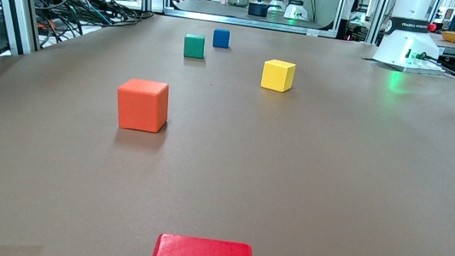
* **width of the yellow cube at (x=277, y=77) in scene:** 0.058 metres
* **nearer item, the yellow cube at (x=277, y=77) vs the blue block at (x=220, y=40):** the yellow cube
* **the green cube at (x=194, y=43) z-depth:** 0.823 metres
